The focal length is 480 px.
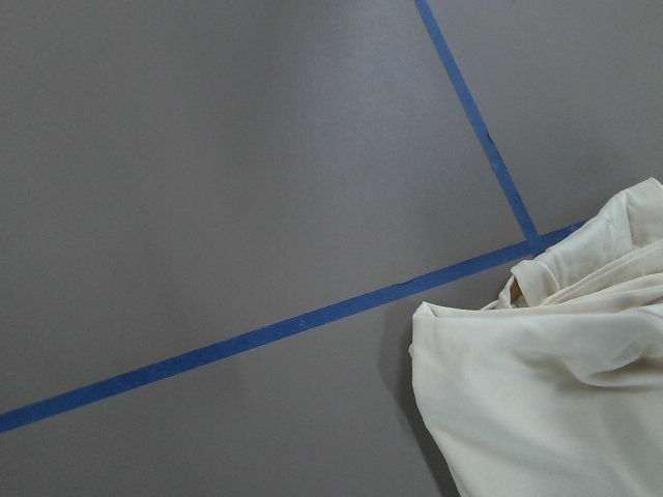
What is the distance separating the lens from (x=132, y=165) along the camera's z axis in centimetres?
31.1

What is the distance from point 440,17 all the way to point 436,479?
32.4cm

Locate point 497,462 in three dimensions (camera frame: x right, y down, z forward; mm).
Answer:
(96, 123, 280)

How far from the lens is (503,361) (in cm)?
29.0

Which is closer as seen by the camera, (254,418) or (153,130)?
(254,418)

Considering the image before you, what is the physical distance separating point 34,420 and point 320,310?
172 mm

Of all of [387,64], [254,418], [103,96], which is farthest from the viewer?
[387,64]

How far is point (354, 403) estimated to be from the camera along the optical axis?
0.288 m

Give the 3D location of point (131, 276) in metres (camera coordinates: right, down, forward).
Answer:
(-0.122, 0.016, 0.293)

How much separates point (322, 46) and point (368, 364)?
0.227 m

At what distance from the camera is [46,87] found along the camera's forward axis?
0.319 metres

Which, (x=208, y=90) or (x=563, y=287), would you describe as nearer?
(x=563, y=287)

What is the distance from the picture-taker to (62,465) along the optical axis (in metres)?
0.264

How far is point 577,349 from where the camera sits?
0.948 feet

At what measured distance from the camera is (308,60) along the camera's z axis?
344 mm

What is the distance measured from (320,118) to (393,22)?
0.327 feet

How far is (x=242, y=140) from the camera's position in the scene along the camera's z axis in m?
0.324

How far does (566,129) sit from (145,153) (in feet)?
0.974

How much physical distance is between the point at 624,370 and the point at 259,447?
9.00 inches

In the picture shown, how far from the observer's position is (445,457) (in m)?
0.281

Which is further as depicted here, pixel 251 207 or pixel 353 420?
pixel 251 207

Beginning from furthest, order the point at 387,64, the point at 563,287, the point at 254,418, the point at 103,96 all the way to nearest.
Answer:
the point at 387,64 > the point at 103,96 > the point at 563,287 > the point at 254,418

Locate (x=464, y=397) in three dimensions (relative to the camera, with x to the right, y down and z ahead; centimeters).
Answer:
(8.0, 8.8, 29.1)
